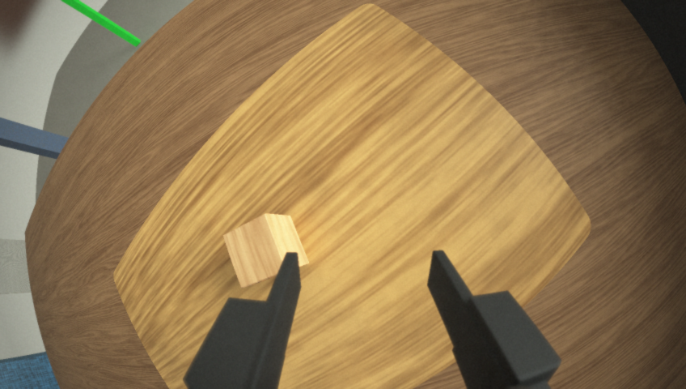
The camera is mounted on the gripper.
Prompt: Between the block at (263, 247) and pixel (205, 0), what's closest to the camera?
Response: The block at (263, 247)

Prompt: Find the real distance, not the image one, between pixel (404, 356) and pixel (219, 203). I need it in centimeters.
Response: 21.2 centimetres

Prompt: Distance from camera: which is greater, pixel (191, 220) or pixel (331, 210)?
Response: Pixel (191, 220)

